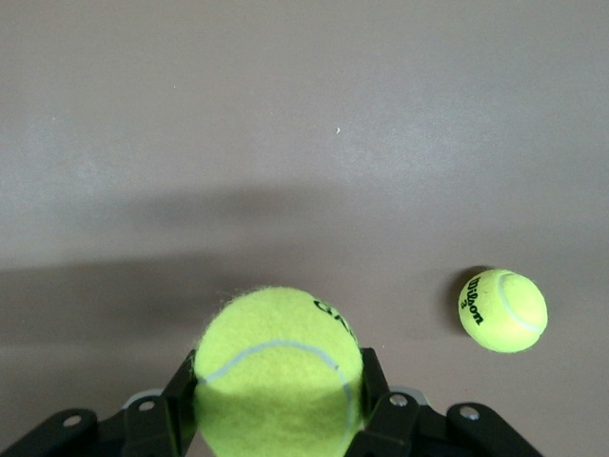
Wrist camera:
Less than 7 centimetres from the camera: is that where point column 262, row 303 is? No
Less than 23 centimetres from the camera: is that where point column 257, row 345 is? Yes
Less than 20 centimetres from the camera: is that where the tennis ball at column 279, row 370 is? Yes
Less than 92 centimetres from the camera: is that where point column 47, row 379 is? Yes
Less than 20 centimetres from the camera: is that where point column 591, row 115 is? No
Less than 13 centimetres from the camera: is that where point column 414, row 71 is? No
